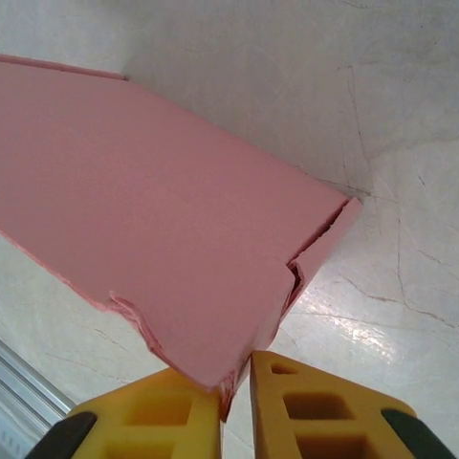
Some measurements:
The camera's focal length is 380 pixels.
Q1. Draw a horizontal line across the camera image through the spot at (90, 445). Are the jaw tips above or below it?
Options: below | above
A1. above

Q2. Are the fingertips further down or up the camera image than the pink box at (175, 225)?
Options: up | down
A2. down

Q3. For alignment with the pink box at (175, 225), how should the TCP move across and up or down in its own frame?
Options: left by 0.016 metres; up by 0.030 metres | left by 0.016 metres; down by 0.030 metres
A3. left by 0.016 metres; up by 0.030 metres

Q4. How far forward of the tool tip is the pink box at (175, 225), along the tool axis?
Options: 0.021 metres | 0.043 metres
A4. 0.021 metres

